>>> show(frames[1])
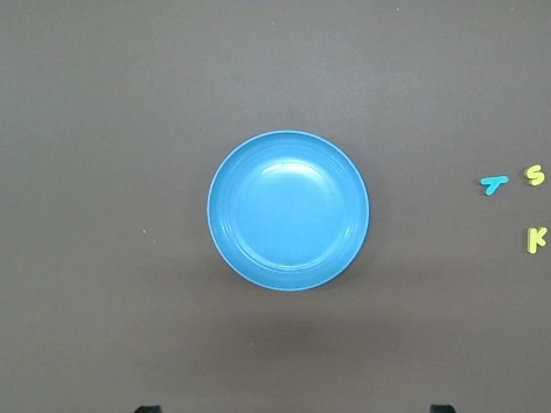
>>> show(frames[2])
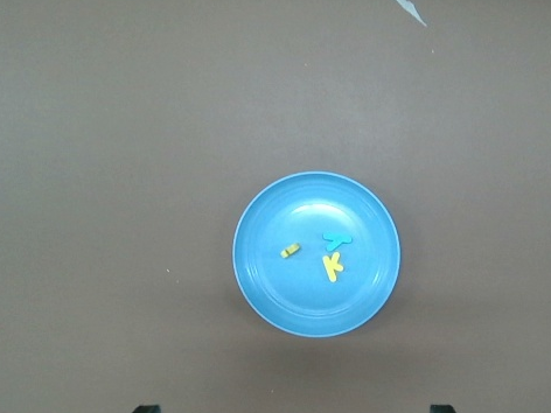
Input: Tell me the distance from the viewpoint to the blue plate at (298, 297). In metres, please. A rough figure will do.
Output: 0.55 meters
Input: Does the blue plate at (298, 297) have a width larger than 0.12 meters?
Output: yes
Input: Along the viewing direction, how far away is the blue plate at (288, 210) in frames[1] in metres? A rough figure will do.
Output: 0.57 meters
